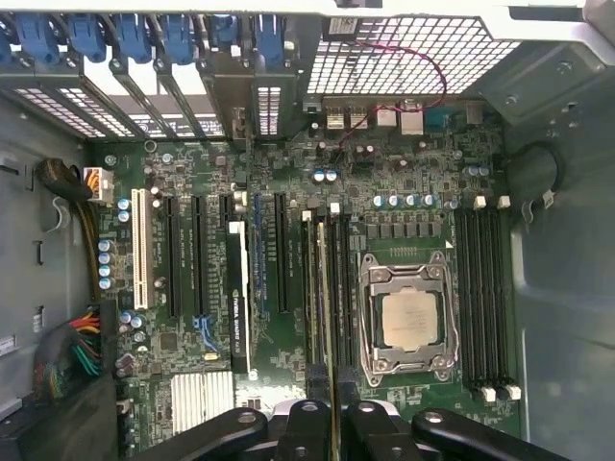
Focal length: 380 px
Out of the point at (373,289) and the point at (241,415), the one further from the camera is the point at (373,289).
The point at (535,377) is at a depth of 11.4 inches.
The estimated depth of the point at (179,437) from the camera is 3.6 inches.
